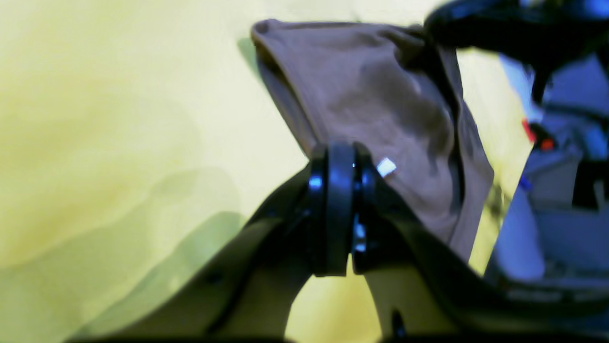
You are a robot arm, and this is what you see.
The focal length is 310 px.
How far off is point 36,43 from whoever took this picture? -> Roughly 142 millimeters from the viewpoint.
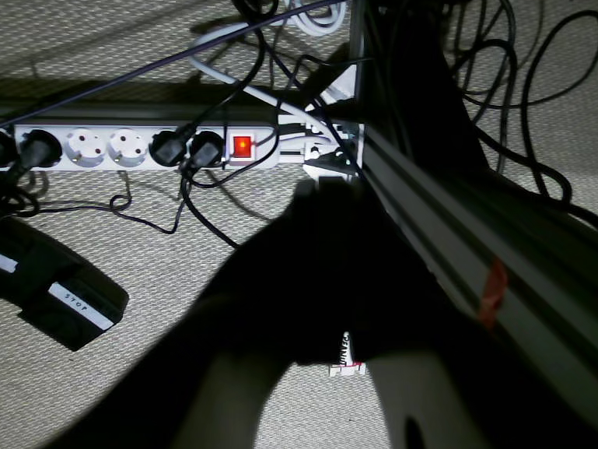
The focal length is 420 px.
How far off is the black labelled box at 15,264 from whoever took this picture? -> Roughly 611 millimeters from the viewpoint.
